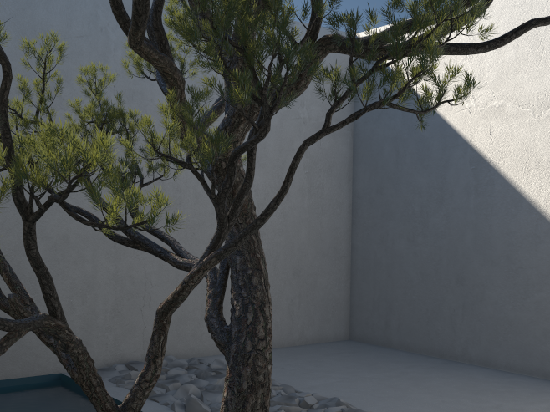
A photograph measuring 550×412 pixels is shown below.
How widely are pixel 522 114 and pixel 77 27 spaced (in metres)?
3.18

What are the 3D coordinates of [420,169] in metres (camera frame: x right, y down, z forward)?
(1.18, -0.30, 6.07)

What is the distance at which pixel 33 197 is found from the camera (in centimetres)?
146

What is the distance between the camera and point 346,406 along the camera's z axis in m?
4.12

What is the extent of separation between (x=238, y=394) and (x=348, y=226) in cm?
442

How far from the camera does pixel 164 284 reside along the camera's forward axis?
556 cm

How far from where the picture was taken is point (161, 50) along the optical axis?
220 centimetres

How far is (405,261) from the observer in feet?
20.2

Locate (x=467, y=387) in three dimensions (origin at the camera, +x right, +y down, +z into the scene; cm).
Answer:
(127, 119, 480)

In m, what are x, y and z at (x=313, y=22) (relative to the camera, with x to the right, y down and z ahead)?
(0.10, -0.48, 1.96)

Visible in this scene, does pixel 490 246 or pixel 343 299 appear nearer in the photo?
pixel 490 246

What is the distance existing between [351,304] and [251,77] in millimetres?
5103

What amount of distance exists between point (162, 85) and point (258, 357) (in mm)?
1070

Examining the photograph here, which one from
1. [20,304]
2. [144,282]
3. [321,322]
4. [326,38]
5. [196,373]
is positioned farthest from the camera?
[321,322]

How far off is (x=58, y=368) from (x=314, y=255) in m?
2.41

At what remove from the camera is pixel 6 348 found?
5.02 feet

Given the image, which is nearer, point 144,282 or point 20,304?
point 20,304

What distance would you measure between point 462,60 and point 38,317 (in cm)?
474

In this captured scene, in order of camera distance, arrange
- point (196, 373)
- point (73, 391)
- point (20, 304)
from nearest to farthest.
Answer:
point (20, 304), point (73, 391), point (196, 373)

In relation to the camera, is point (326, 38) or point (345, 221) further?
point (345, 221)

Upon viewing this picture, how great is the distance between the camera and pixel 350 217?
670 centimetres

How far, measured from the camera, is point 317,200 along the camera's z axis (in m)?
6.46

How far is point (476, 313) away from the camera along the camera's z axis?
5.57 meters
